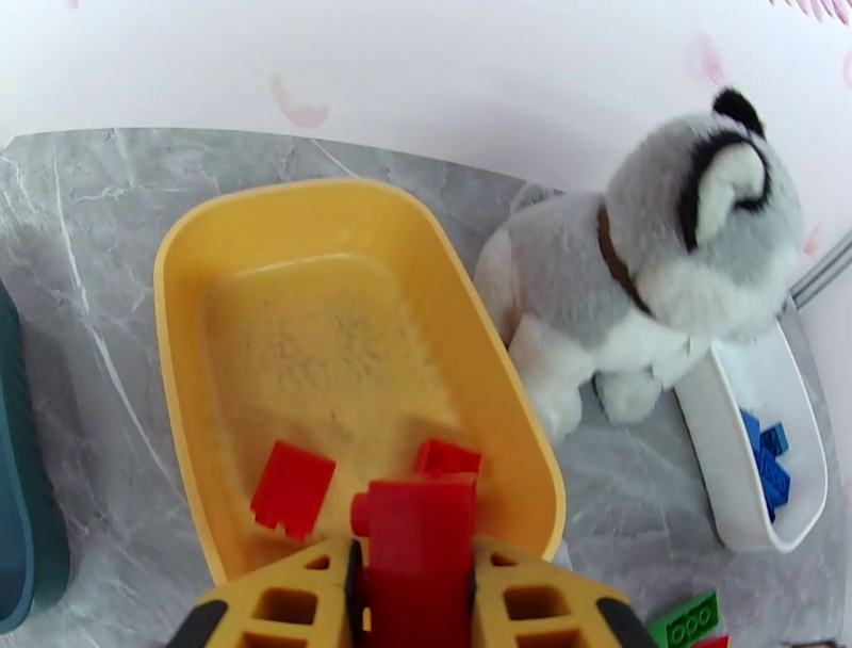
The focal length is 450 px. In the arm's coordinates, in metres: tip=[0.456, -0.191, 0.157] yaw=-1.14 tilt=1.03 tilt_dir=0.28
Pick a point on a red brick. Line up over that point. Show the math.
Red brick: pixel (422, 532)
Spot straight below the gripper: (425, 553)
Offset right in the picture ≈ -0.007 m
Offset up in the picture ≈ 0.004 m
Picture right, in the arm's axes = (cos(yaw), sin(yaw)) = (cos(-1.14), sin(-1.14)) = (0.418, -0.909)
Picture up, in the arm's axes = (-sin(yaw), cos(yaw)) = (0.909, 0.418)
Move = offset right × picture right + offset up × picture up = -0.007 × (0.418, -0.909) + 0.004 × (0.909, 0.418) = (0.001, 0.008) m
New position = tip + move = (0.456, -0.191) + (0.001, 0.008) = (0.457, -0.183) m
Distance to move = √(0.001² + 0.008²) = 0.008 m
Lined up to begin with (within 0.02 m)? 0.008 < 0.02, so yes
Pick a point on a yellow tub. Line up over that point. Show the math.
Yellow tub: pixel (170, 321)
Spot straight below the gripper: (425, 553)
Offset right in the picture ≈ -0.100 m
Offset up in the picture ≈ 0.100 m
Picture right, in the arm's axes = (cos(yaw), sin(yaw)) = (cos(-1.14), sin(-1.14)) = (0.418, -0.909)
Picture up, in the arm's axes = (-sin(yaw), cos(yaw)) = (0.909, 0.418)
Move = offset right × picture right + offset up × picture up = -0.100 × (0.418, -0.909) + 0.100 × (0.909, 0.418) = (0.049, 0.133) m
New position = tip + move = (0.456, -0.191) + (0.049, 0.133) = (0.505, -0.058) m
Distance to move = √(0.049² + 0.133²) = 0.142 m
Lined up to begin with (within 0.02 m)? 0.142 ≥ 0.02, so no
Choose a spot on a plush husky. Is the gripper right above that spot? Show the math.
Plush husky: pixel (650, 277)
Spot straight below the gripper: (425, 553)
Offset right in the picture ≈ 0.107 m
Offset up in the picture ≈ 0.107 m
Picture right, in the arm's axes = (cos(yaw), sin(yaw)) = (cos(-1.14), sin(-1.14)) = (0.418, -0.909)
Picture up, in the arm's axes = (-sin(yaw), cos(yaw)) = (0.909, 0.418)
Move = offset right × picture right + offset up × picture up = 0.107 × (0.418, -0.909) + 0.107 × (0.909, 0.418) = (0.142, -0.053) m
New position = tip + move = (0.456, -0.191) + (0.142, -0.053) = (0.598, -0.244) m
Distance to move = √(0.142² + (-0.053)²) = 0.152 m
Lined up (within 0.02 m)? 0.152 ≥ 0.02, so no
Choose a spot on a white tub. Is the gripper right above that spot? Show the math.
White tub: pixel (735, 457)
Spot straight below the gripper: (425, 553)
Offset right in the picture ≈ 0.271 m
Offset up in the picture ≈ 0.047 m
Picture right, in the arm's axes = (cos(yaw), sin(yaw)) = (cos(-1.14), sin(-1.14)) = (0.418, -0.909)
Picture up, in the arm's axes = (-sin(yaw), cos(yaw)) = (0.909, 0.418)
Move = offset right × picture right + offset up × picture up = 0.271 × (0.418, -0.909) + 0.047 × (0.909, 0.418) = (0.156, -0.227) m
New position = tip + move = (0.456, -0.191) + (0.156, -0.227) = (0.612, -0.418) m
Distance to move = √(0.156² + (-0.227)²) = 0.275 m
Lined up (within 0.02 m)? 0.275 ≥ 0.02, so no
